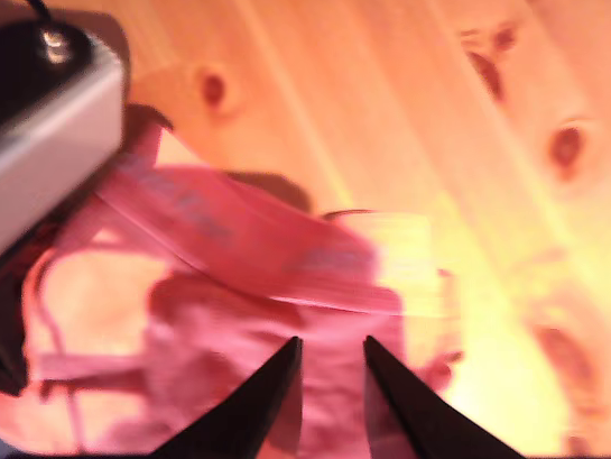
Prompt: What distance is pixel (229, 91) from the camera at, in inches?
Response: 10.3 in

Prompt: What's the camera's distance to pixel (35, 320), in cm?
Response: 21.0 cm

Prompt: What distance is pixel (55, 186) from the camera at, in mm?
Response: 121 mm

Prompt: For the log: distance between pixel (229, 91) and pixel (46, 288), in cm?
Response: 12.6 cm

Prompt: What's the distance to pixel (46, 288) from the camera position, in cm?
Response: 21.0 cm

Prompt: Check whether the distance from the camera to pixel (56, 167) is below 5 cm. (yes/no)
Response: no

